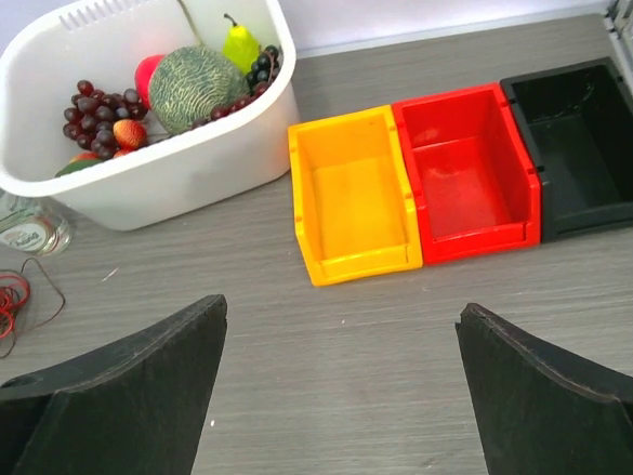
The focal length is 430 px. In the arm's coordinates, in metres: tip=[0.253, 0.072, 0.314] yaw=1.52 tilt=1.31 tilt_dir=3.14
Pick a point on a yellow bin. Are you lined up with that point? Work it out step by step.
Yellow bin: at (354, 208)
Going straight down, the gripper lands at: (400, 403)
Error right in the image ≈ -0.044 m
Error up in the image ≈ 0.223 m
Image right, in the arm's axes = (cos(yaw), sin(yaw)) = (cos(1.52), sin(1.52)) = (0.051, 0.999)
Image up, in the arm's axes = (-sin(yaw), cos(yaw)) = (-0.999, 0.051)
Move = error right × image right + error up × image up = -0.044 × (0.051, 0.999) + 0.223 × (-0.999, 0.051) = (-0.225, -0.033) m
Goal = tip + move = (0.253, 0.072) + (-0.225, -0.033) = (0.028, 0.039) m
Distance to move = √((-0.225)² + (-0.033)²) = 0.227 m
Lined up (within 0.02 m)? 0.227 ≥ 0.02, so no
